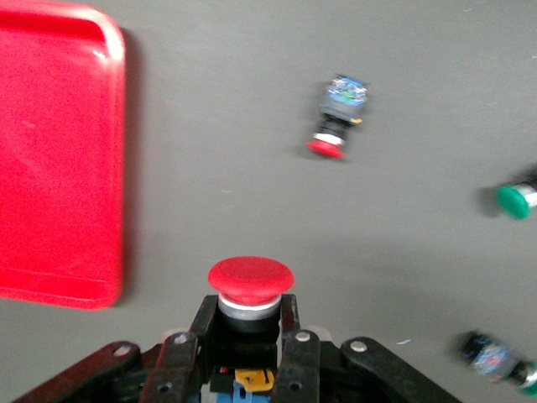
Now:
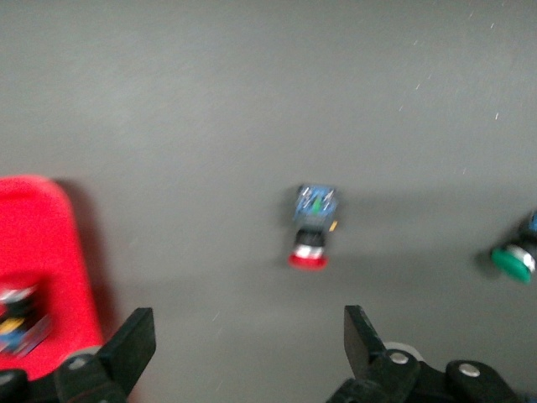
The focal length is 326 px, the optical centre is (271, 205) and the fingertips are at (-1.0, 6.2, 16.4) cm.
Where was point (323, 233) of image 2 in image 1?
[349, 124]
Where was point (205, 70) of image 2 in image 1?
out of view
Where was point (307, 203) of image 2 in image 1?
[340, 91]
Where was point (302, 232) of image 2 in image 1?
[329, 117]
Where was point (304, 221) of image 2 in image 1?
[334, 106]
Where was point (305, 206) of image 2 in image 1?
[337, 93]
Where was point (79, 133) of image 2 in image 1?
out of view
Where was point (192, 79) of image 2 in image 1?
out of view
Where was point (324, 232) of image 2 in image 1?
[349, 123]
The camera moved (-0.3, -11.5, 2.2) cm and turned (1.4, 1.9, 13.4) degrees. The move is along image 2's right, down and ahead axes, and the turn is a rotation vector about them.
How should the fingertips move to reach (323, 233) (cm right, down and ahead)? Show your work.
In image 1: (349, 124)
Lens distortion: small
Without the rotation = (349, 124) rotated by (-1.4, -1.9, -13.4) degrees = (318, 118)
Shift in y = 118 − 233 = -115 px
Pixels from centre = 118 − 205 = -87 px
Depth = (focal length × move down − pixels from centre × move ahead) ÷ shift = (326 × (-11.5) − (-87) × 2.2) ÷ (-115) = (-3749 − (-191.4)) ÷ (-115) = -3557.6 ÷ (-115) = 30.9 cm
Right of the camera = (x − centre x) × depth ÷ focal length = (323 − 271) × 30.9 ÷ 326 = 4.9 cm
Down from the camera = (y − centre y) × depth ÷ focal length = (233 − 205) × 30.9 ÷ 326 = 2.7 cm
From the fingertips = (right, down, depth) − fingertips = (4.9, 2.7, 30.9) − (-1.0, 6.2, 16.4) = (5.9, -3.5, 14.5) cm
If I closed now, would that point be between the fingertips? no
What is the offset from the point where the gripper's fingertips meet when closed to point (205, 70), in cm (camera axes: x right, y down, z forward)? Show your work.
In image 1: out of view, so can't triangulate
Depth ≈ 30.7 cm
Right of the camera = (x − centre x) × depth ÷ focal length = (205 − 271) × 30.7 ÷ 326 = -6.2 cm
Down from the camera = (y − centre y) × depth ÷ focal length = (70 − 205) × 30.7 ÷ 326 = -12.7 cm
From the fingertips = (right, down, depth) − fingertips = (-6.2, -12.7, 30.7) − (-1.0, 6.2, 16.4) = (-5.2, -18.9, 14.3) cm
If I closed now, would that point be between the fingertips? no
